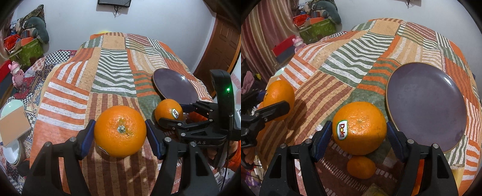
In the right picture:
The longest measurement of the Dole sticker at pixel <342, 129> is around 0.019 metres.
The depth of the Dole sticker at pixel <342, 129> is 0.090 metres.
